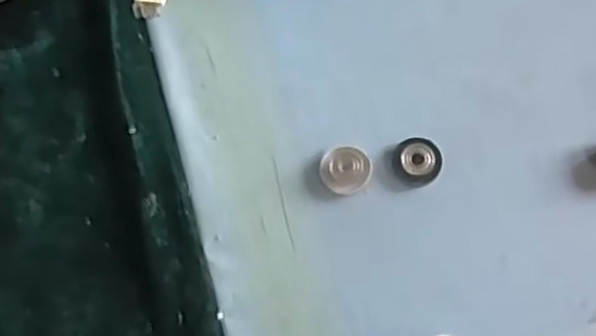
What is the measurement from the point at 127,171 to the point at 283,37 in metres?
0.138

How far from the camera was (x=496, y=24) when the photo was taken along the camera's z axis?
1.469 feet

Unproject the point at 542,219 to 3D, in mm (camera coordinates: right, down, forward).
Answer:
(156, 33, 393)

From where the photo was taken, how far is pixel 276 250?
41.8cm

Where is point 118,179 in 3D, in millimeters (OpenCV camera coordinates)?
(-110, 7, 441)

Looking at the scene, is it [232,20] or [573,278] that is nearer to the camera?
[573,278]

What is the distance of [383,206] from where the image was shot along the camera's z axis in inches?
16.43

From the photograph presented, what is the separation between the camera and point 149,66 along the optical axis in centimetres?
46.8

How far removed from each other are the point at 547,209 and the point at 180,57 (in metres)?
0.271

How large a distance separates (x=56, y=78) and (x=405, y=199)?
25.0cm

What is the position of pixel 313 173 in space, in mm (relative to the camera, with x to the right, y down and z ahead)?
(12, 3, 432)

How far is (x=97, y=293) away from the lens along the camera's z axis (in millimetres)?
425

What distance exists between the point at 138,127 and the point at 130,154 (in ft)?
0.060

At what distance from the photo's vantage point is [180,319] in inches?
16.05

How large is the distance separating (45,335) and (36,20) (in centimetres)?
21.7

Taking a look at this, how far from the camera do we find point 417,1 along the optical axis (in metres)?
0.462

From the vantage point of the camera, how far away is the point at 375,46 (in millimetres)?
457

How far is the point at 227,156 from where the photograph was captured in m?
0.443

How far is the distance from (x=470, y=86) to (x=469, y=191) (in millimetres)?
76
